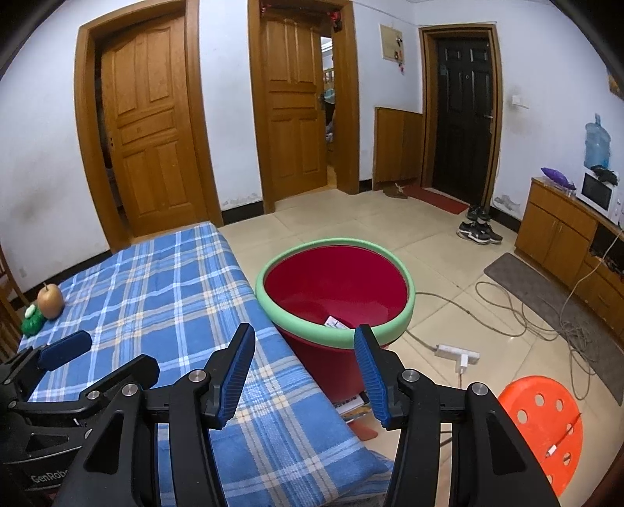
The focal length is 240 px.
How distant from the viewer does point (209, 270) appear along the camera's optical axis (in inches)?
14.72

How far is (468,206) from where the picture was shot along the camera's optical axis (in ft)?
6.619

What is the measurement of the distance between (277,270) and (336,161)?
220.8 cm

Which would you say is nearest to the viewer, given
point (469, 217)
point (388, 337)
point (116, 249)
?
point (388, 337)

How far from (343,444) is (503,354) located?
38.63 inches

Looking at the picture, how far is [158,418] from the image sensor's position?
0.061m

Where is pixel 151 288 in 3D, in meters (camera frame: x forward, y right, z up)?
(0.339, -0.257, -0.036)

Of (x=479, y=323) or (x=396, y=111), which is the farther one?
(x=396, y=111)

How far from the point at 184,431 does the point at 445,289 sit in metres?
1.264

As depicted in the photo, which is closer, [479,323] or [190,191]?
[479,323]

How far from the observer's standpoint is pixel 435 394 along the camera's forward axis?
6.4 cm

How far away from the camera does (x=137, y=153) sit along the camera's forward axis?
1428 mm

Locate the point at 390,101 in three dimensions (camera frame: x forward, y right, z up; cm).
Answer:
(186.2, 82.7, 163.0)

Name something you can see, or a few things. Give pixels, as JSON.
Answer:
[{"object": "white scrap", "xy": [336, 322]}]

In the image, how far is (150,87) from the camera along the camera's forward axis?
1166 mm

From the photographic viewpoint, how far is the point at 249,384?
0.210 metres

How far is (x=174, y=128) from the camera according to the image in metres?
1.431

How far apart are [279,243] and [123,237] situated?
1.351 meters
